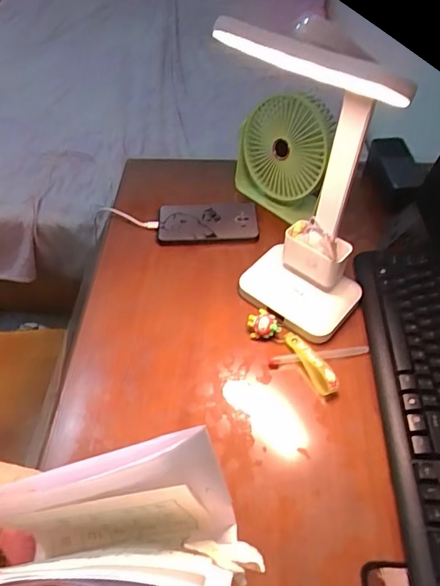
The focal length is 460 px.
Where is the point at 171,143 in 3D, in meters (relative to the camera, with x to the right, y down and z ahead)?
(-0.148, -0.457, 1.398)

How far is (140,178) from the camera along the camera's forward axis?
816 mm

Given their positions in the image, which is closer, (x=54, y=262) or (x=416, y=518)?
(x=416, y=518)

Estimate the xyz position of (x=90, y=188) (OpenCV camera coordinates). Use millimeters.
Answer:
(-339, -275, 1203)

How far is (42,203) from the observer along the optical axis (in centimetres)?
119.4

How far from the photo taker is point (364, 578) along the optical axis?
41.4 centimetres

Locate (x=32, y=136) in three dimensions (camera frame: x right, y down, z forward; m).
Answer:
(-0.554, -0.463, 1.354)

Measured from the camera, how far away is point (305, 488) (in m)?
0.465

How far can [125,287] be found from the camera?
63.6 centimetres

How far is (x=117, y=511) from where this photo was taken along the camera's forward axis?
0.966ft

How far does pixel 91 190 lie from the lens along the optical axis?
1203 millimetres

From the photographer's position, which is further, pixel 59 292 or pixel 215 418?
pixel 59 292

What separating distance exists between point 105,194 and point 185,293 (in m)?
0.662

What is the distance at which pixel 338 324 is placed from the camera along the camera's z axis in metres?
0.575

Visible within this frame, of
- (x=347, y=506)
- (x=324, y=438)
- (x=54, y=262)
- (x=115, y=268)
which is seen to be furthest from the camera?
(x=54, y=262)

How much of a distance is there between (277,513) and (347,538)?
6.9 cm

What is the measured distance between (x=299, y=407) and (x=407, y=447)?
120 millimetres

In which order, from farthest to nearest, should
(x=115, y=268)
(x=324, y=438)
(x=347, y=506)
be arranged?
(x=115, y=268)
(x=324, y=438)
(x=347, y=506)

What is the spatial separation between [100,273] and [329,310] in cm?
32.0

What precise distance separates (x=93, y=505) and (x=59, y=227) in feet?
3.408

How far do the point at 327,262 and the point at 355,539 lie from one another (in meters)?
0.292

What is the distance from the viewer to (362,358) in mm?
556

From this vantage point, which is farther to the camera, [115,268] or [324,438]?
[115,268]
